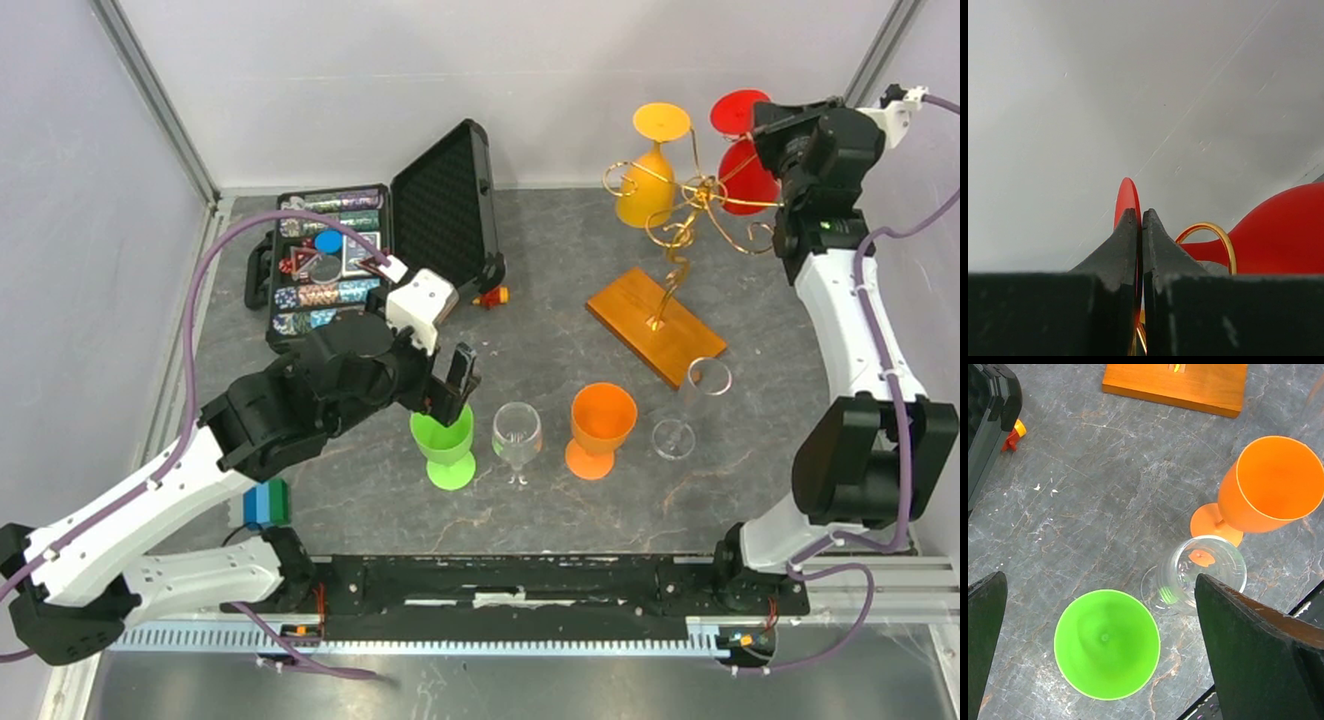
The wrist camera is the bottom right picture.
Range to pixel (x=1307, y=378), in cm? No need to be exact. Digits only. 55
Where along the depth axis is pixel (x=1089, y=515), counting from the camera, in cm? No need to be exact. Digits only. 44
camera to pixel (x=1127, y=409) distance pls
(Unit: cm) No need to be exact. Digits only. 49
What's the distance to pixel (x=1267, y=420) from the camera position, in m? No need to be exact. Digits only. 0.52
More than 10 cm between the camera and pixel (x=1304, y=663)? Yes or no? No
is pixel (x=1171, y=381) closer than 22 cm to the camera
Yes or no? No
